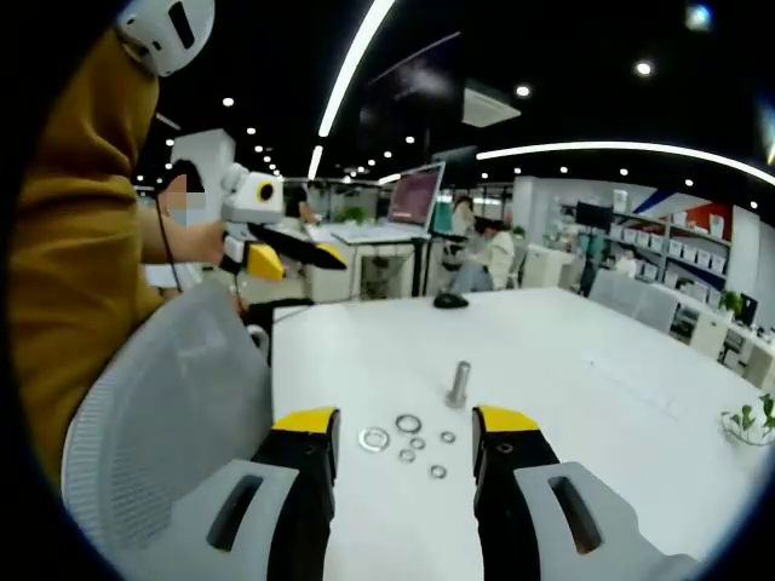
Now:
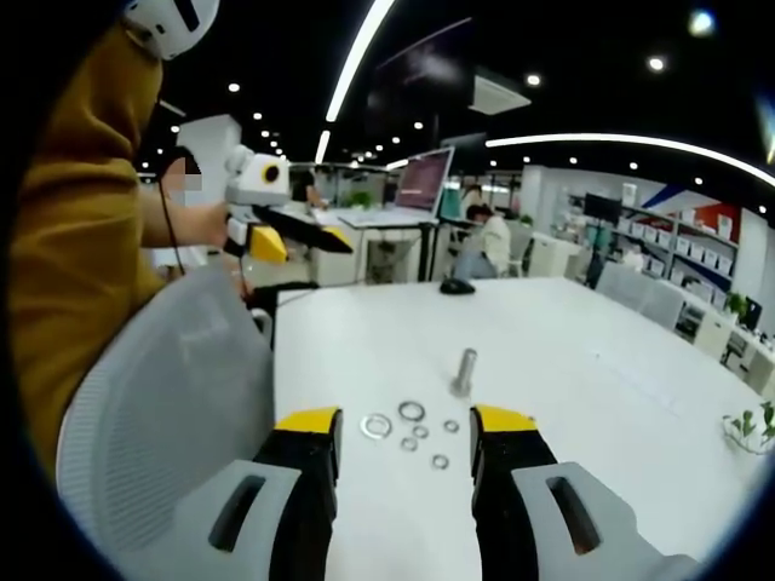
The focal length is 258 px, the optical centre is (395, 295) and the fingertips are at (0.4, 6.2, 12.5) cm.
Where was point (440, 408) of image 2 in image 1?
[436, 420]
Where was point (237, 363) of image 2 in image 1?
[235, 379]
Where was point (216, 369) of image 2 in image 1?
[214, 384]
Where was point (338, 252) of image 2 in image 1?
[332, 268]
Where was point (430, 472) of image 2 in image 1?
[428, 481]
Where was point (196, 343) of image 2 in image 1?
[194, 358]
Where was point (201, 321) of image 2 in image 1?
[198, 337]
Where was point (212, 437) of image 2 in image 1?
[213, 452]
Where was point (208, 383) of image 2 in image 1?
[207, 397]
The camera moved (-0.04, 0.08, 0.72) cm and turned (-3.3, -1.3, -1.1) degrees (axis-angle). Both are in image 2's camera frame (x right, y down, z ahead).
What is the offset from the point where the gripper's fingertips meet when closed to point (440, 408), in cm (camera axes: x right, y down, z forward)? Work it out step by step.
Match in image 1: (436, 420)
Lens distortion: small
With the camera's turn undone = (436, 420) rotated by (3.3, 1.3, 1.1) degrees = (439, 403)
Shift in y = 403 - 408 = -5 px, too small to triangulate
Estimated depth ≈ 29.8 cm
Right of the camera ≈ 5.6 cm
Down from the camera ≈ 14.2 cm
From the fingertips = (right, down, depth) - fingertips = (5.6, 14.2, 29.8) - (0.4, 6.2, 12.5) = (5.2, 8.0, 17.3) cm
Between the fingers? no
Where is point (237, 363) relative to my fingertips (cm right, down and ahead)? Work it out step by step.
Match in image 1: (235, 379)
Lens distortion: too large to triangulate
Estimated depth ≈ 28.1 cm
Right of the camera ≈ -20.5 cm
Down from the camera ≈ 8.9 cm
From the fingertips = (right, down, depth) - fingertips = (-20.5, 8.9, 28.1) - (0.4, 6.2, 12.5) = (-20.9, 2.7, 15.6) cm
Between the fingers? no
